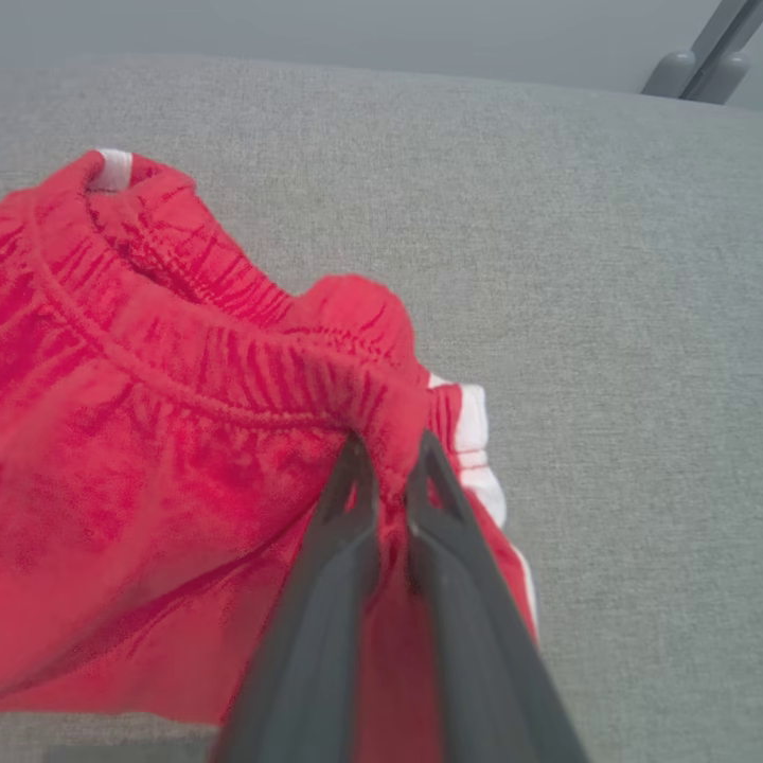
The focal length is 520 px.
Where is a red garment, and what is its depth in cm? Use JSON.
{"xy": [45, 411], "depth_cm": 13.4}
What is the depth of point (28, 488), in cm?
13.2
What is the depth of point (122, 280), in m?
0.144
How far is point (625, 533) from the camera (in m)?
0.185
